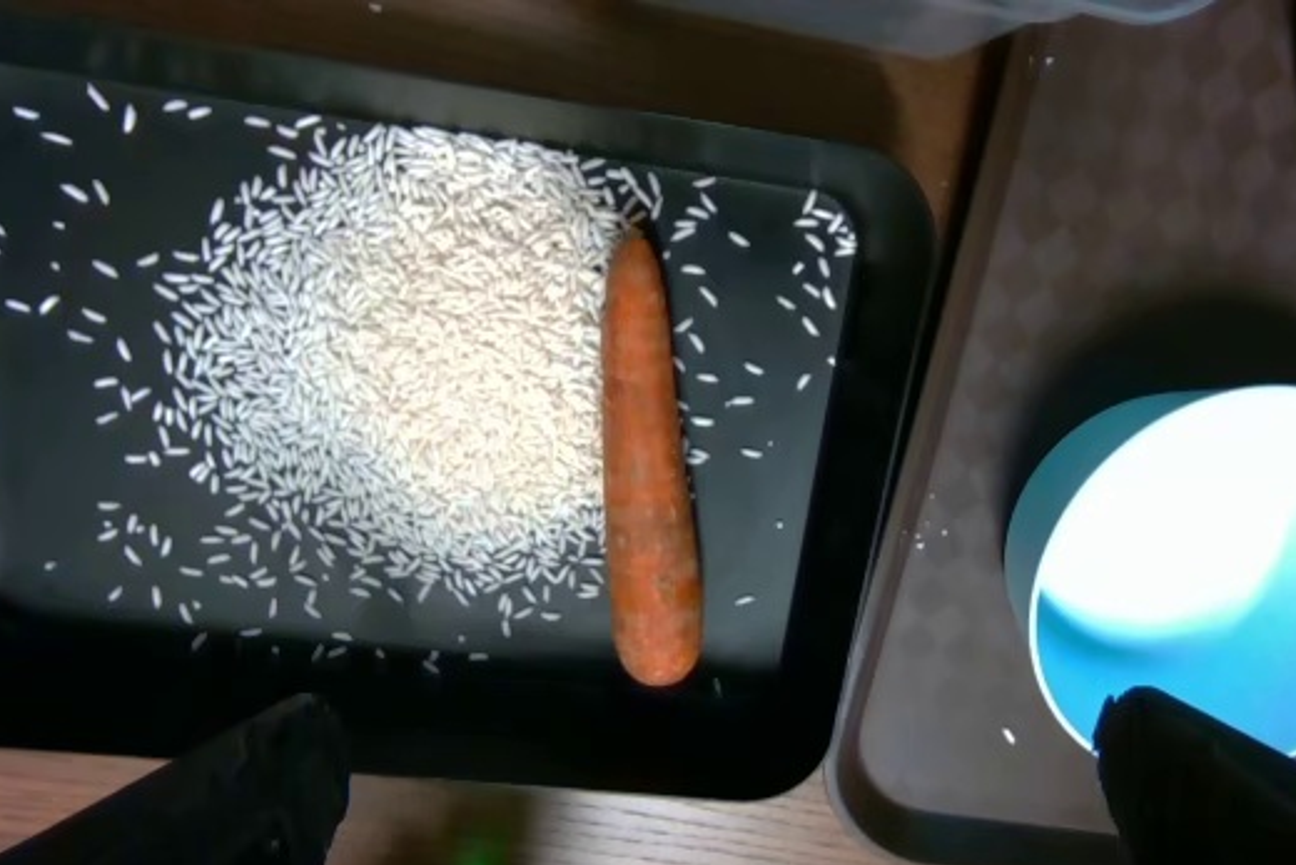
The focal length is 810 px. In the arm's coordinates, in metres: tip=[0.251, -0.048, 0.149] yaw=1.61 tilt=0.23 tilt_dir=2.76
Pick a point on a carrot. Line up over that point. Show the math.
Carrot: at (651, 547)
Going straight down, the gripper lands at: (667, 451)
Offset right in the image ≈ -0.005 m
Offset up in the image ≈ -0.027 m
Image right, in the arm's axes = (cos(yaw), sin(yaw)) = (cos(1.61), sin(1.61)) = (-0.039, 0.999)
Image up, in the arm's axes = (-sin(yaw), cos(yaw)) = (-0.999, -0.039)
Move = offset right · image right + offset up · image up = -0.005 · (-0.039, 0.999) + (-0.027) · (-0.999, -0.039) = (0.027, -0.004) m
Target = tip + move = (0.251, -0.048) + (0.027, -0.004) = (0.278, -0.052) m
Distance to move = √(0.027² + (-0.004)²) = 0.027 m
Lined up before the move (within 0.02 m)? 0.027 ≥ 0.02, so no
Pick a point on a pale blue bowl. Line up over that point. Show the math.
Pale blue bowl: at (1239, 499)
Going straight down, the gripper lands at: (667, 451)
Offset right in the image ≈ 0.187 m
Offset up in the image ≈ -0.023 m
Image right, in the arm's axes = (cos(yaw), sin(yaw)) = (cos(1.61), sin(1.61)) = (-0.039, 0.999)
Image up, in the arm's axes = (-sin(yaw), cos(yaw)) = (-0.999, -0.039)
Move = offset right · image right + offset up · image up = 0.187 · (-0.039, 0.999) + (-0.023) · (-0.999, -0.039) = (0.016, 0.188) m
Target = tip + move = (0.251, -0.048) + (0.016, 0.188) = (0.267, 0.140) m
Distance to move = √(0.016² + 0.188²) = 0.189 m
Lined up before the move (within 0.02 m)? 0.189 ≥ 0.02, so no
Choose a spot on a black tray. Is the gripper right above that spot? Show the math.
Black tray: at (38, 676)
Going straight down, the gripper lands at: (667, 451)
Offset right in the image ≈ -0.190 m
Offset up in the image ≈ -0.071 m
Image right, in the arm's axes = (cos(yaw), sin(yaw)) = (cos(1.61), sin(1.61)) = (-0.039, 0.999)
Image up, in the arm's axes = (-sin(yaw), cos(yaw)) = (-0.999, -0.039)
Move = offset right · image right + offset up · image up = -0.190 · (-0.039, 0.999) + (-0.071) · (-0.999, -0.039) = (0.078, -0.187) m
Target = tip + move = (0.251, -0.048) + (0.078, -0.187) = (0.329, -0.235) m
Distance to move = √(0.078² + (-0.187)²) = 0.203 m
Lined up (within 0.02 m)? 0.203 ≥ 0.02, so no
